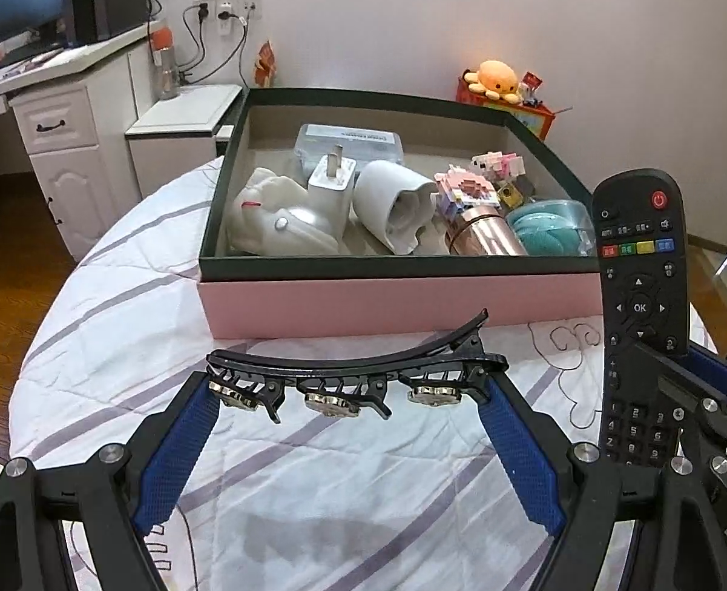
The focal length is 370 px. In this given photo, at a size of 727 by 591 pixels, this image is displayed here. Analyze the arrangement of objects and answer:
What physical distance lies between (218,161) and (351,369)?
0.922ft

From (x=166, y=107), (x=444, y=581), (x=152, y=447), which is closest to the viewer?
(x=152, y=447)

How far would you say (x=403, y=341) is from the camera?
0.684ft

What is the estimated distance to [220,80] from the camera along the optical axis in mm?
1130

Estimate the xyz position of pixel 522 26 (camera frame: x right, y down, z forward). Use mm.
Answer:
(604, -971, 1015)

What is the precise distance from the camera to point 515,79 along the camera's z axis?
101.0cm

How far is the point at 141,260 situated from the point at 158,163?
0.981m

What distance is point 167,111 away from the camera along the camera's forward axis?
0.971 meters

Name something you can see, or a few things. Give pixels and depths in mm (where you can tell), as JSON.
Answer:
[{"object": "long black hair clip", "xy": [355, 367], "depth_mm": 105}, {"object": "white cup", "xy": [397, 203]}, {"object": "white striped quilt", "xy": [294, 482], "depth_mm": 149}, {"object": "white charger", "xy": [330, 185], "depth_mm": 212}]

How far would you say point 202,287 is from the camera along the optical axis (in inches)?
6.42

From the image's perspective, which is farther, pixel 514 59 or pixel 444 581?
pixel 514 59

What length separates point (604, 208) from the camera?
0.420 feet

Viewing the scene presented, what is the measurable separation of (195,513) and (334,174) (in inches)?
7.80

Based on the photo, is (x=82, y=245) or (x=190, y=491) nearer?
(x=190, y=491)

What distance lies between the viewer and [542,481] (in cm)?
6.9

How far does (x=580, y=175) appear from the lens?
1.518m

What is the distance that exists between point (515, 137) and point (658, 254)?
28.9 cm

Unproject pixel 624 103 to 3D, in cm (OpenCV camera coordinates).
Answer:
(120.1, -83.8, 121.4)
